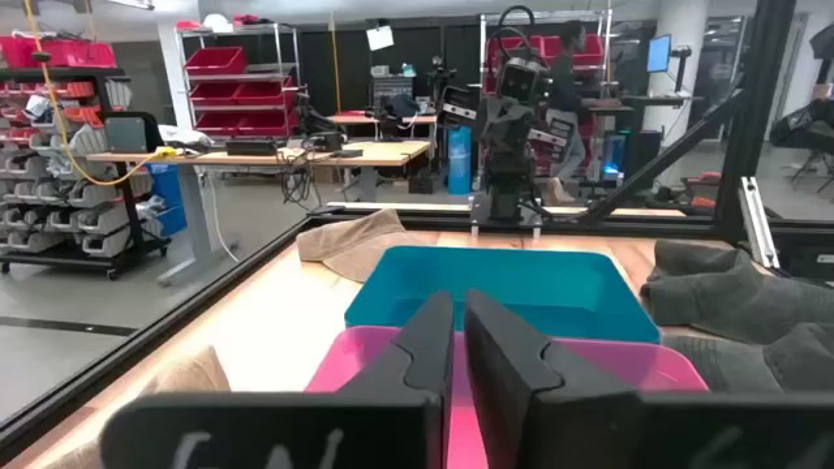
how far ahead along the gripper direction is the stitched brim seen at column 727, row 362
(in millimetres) 187
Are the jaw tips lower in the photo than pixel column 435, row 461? no
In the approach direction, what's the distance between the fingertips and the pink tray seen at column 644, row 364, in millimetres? 155
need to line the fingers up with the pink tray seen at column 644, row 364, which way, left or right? right
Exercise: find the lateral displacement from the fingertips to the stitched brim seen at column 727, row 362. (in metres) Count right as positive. 0.237
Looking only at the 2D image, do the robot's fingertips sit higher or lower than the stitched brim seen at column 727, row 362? higher
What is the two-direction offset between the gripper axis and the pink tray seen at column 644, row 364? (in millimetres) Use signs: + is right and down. 149, 131
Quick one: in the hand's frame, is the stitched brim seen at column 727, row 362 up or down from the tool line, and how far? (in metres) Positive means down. 0.154
